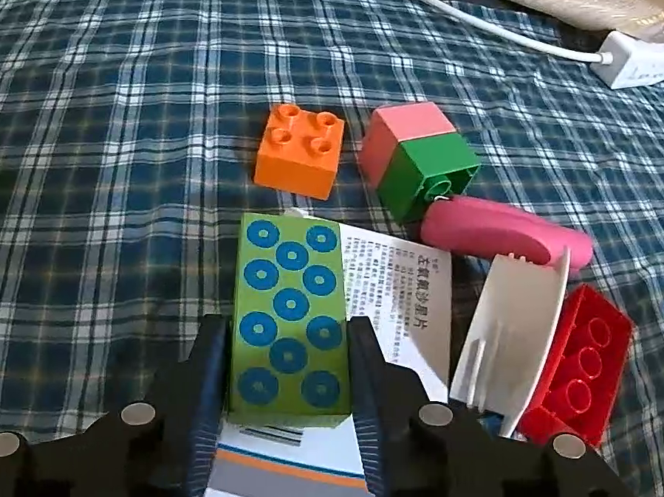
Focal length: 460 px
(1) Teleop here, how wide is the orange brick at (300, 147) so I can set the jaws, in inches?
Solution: Roughly 1.2 inches.
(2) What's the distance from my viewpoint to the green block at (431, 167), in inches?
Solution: Roughly 6.6 inches.
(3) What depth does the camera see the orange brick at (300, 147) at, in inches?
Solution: Roughly 7.1 inches.
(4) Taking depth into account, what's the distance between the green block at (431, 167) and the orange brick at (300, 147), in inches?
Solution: Roughly 2.0 inches.
